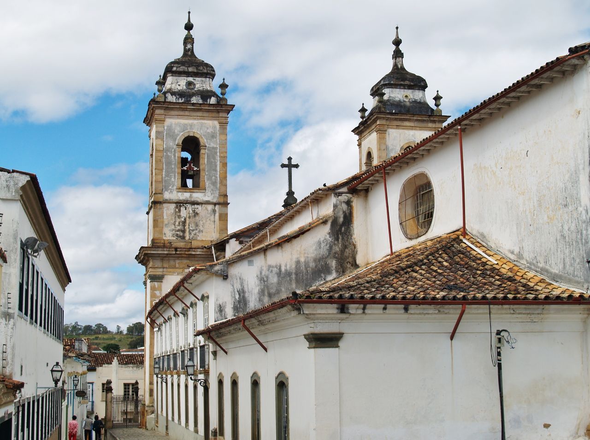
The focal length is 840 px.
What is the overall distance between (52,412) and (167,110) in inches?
530

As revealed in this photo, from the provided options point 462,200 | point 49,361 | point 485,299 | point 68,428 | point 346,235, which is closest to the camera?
point 485,299

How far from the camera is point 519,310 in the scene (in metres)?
12.0

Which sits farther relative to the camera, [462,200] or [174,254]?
[174,254]

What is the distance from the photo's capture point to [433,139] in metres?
15.4

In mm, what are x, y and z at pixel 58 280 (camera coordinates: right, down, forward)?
(-7673, 1969, 27188)

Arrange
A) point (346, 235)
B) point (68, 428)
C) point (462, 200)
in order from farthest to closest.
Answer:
point (68, 428), point (346, 235), point (462, 200)

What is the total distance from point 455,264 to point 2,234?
294 inches

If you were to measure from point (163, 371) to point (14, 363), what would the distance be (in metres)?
16.3

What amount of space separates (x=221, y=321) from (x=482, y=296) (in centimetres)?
906

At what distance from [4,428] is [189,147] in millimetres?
22598

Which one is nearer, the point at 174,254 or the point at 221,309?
the point at 221,309

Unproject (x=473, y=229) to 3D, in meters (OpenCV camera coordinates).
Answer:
(3.10, 0.16, 14.55)

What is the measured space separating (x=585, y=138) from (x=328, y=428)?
17.9 feet

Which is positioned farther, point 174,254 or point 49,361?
point 174,254

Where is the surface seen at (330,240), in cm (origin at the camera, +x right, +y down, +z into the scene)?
(78, 44, 1834)

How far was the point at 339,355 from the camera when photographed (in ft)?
38.4

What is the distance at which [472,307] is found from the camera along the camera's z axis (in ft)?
39.0

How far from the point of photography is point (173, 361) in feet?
90.5

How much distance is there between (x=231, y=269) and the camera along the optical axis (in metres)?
19.8

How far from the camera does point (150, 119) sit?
34500 mm

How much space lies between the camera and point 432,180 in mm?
16109

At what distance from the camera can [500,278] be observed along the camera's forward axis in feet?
41.2
